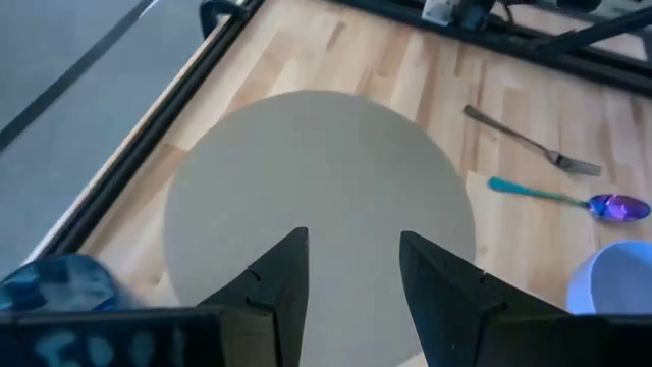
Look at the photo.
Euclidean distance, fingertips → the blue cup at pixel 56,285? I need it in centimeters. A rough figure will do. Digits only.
36
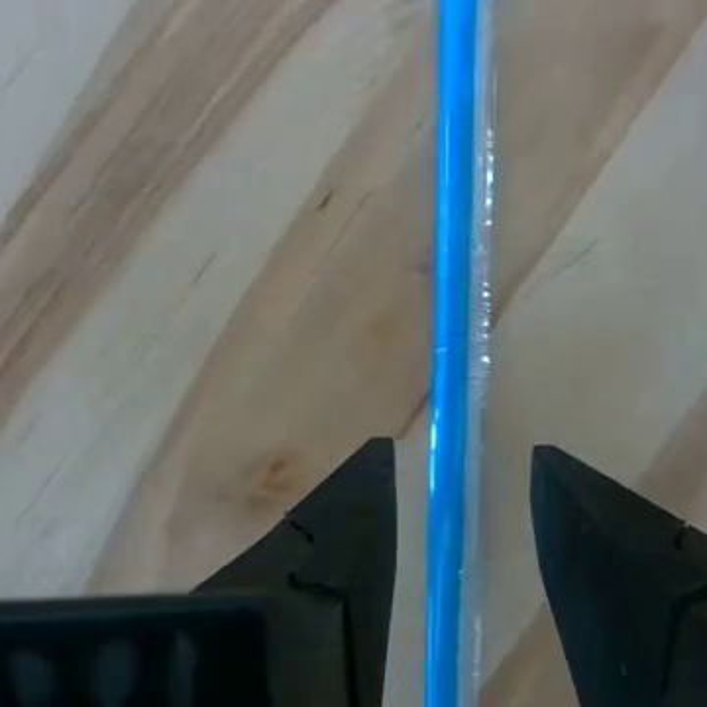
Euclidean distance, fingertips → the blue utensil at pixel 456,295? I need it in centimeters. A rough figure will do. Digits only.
3
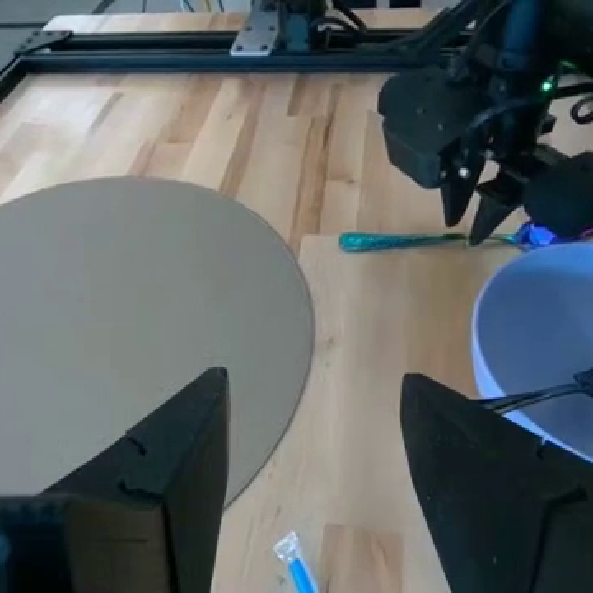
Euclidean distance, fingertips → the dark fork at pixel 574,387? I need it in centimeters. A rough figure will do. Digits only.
27
